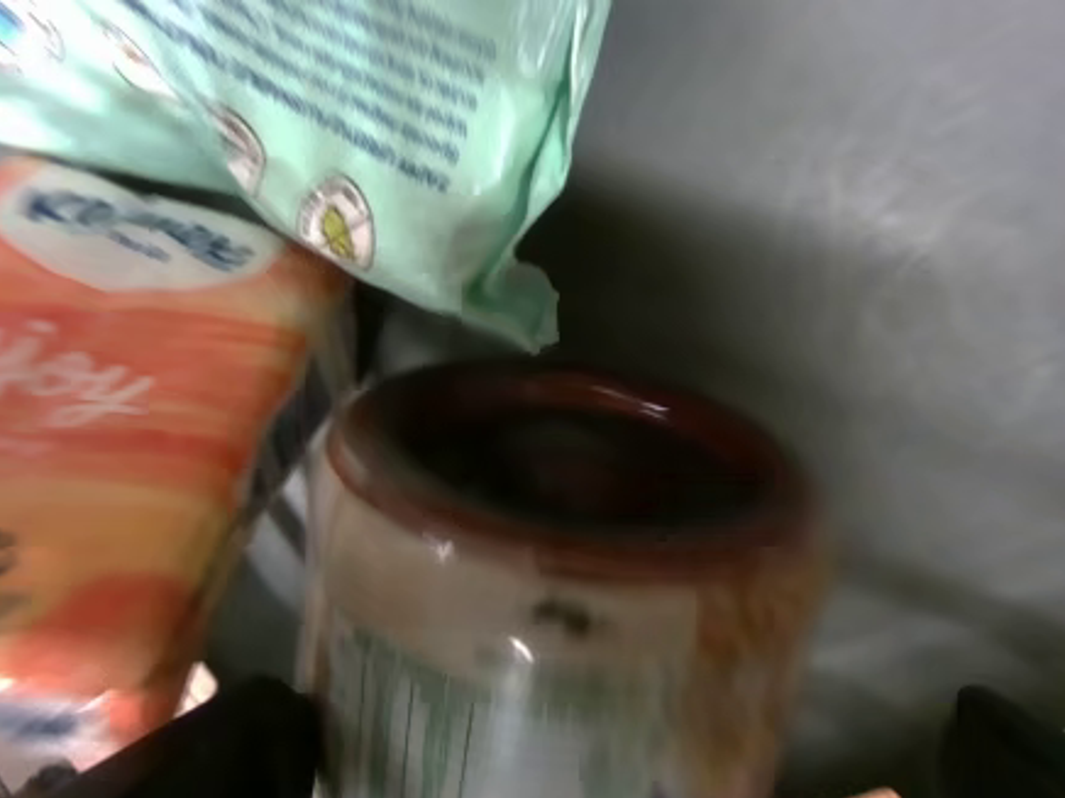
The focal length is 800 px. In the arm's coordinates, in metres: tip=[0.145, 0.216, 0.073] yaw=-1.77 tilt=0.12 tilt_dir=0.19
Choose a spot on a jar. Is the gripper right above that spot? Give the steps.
Jar: pixel (511, 577)
Going straight down, the gripper lands at: (613, 721)
Gap right in the image ~ -0.010 m
Gap up in the image ~ 0.025 m
Image right, in the arm's axes = (cos(yaw), sin(yaw)) = (cos(-1.77), sin(-1.77)) = (-0.198, -0.980)
Image up, in the arm's axes = (-sin(yaw), cos(yaw)) = (0.980, -0.198)
Move = gap right * image right + gap up * image up = -0.010 * (-0.198, -0.980) + 0.025 * (0.980, -0.198) = (0.026, 0.005) m
New position = tip + move = (0.145, 0.216) + (0.026, 0.005) = (0.171, 0.221) m
Distance to move = sqrt(0.026**2 + 0.005**2) = 0.026 m
Lined up (within 0.02 m)? 0.026 >= 0.02, so no
